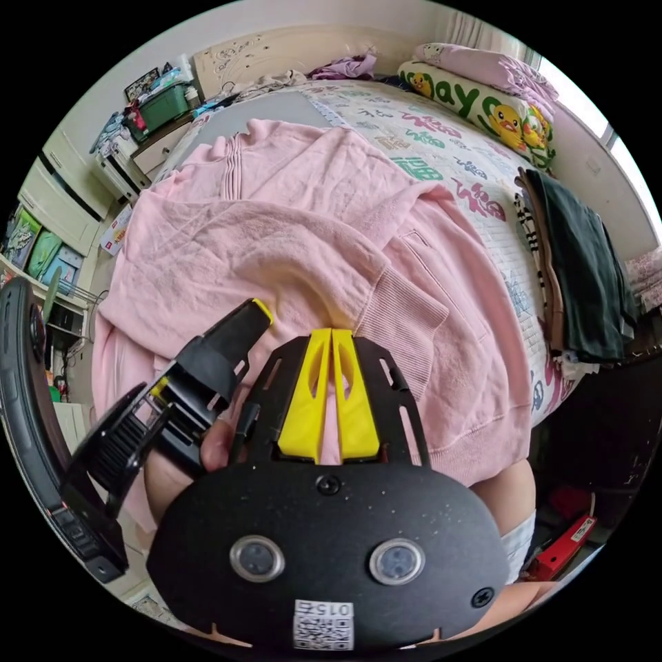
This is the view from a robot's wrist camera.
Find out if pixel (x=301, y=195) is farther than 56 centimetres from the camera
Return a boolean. False
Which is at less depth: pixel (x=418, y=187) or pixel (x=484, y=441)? Pixel (x=484, y=441).
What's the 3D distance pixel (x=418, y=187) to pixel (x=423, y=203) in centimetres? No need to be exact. Roughly 4 centimetres.
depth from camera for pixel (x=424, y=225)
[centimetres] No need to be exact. Roughly 28 centimetres.
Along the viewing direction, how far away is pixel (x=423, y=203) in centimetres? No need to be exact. Roughly 29 centimetres.
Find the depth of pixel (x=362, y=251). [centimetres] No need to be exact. Roughly 22 centimetres.
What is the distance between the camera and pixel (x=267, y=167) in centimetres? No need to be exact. Roughly 31 centimetres.
